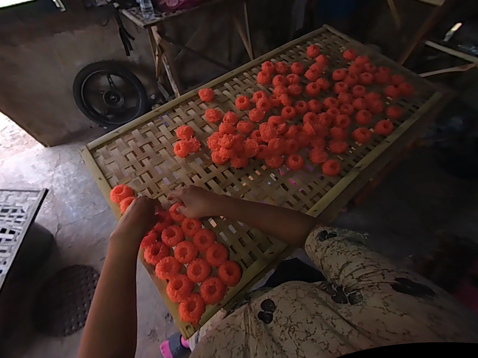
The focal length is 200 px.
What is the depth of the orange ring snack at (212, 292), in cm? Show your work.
Edge pixels: (203, 299), (223, 282)
Physical size: about 5.6 cm
Size in the image = sqrt((223 - 203)^2 + (299 - 282)^2) = 26 px
Depth = focal length * physical size / size in the image = 200 * 5.6 / 26 = 43.1 cm
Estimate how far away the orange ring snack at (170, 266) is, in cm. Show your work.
Edge pixels: (158, 277), (177, 260)
Physical size: about 5.8 cm
Size in the image = sqrt((177 - 158)^2 + (277 - 260)^2) = 25 px
Depth = focal length * physical size / size in the image = 200 * 5.8 / 25 = 46.4 cm
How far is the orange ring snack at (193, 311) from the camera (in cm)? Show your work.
Edge pixels: (194, 292), (194, 325)
Physical size: about 6.9 cm
Size in the image = 325 - 292 = 33 px
Depth = focal length * physical size / size in the image = 200 * 6.9 / 33 = 41.8 cm
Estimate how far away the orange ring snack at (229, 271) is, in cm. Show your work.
Edge pixels: (229, 260), (229, 286)
Physical size: about 5.9 cm
Size in the image = 286 - 260 = 26 px
Depth = focal length * physical size / size in the image = 200 * 5.9 / 26 = 45.4 cm
